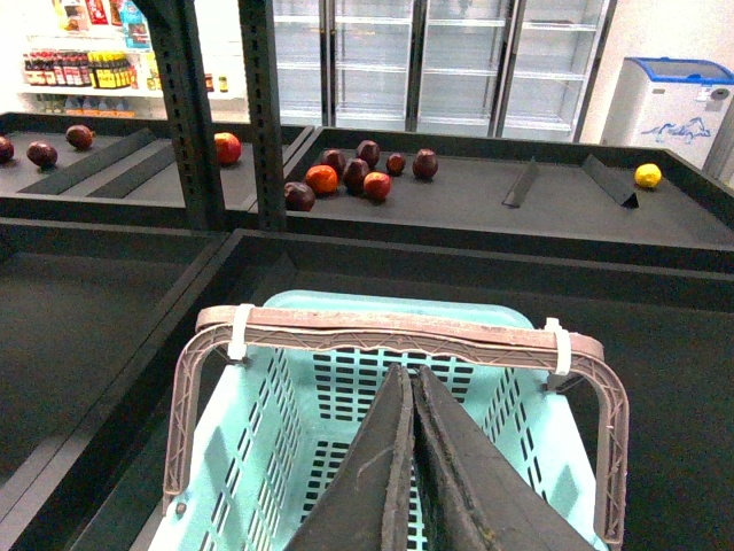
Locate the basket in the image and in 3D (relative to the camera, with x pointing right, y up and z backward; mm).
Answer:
(288,449), at (-87, -187, -509)

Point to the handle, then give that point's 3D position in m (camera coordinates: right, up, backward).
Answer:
(401, 333), at (0.021, -0.032, -0.279)

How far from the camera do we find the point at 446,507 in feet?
0.219

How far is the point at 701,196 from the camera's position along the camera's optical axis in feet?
4.067

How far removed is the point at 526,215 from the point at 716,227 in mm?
455

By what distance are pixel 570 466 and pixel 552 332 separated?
11.5cm

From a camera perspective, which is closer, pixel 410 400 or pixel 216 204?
pixel 410 400

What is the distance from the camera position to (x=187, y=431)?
28.7 cm

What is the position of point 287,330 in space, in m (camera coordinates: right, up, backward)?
(-0.049, -0.030, -0.285)

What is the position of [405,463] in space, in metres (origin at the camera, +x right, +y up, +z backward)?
(0.006, -0.029, -0.072)

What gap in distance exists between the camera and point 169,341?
64.1 centimetres

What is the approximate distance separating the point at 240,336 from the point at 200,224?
69.9 centimetres

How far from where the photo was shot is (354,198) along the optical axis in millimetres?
1246

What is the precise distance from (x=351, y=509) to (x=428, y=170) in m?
1.347

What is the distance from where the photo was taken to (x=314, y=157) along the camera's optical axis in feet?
4.711

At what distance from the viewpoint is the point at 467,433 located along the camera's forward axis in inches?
3.03

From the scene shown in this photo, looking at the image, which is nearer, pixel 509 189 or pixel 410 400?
pixel 410 400

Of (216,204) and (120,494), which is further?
(216,204)

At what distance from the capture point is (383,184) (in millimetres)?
1204
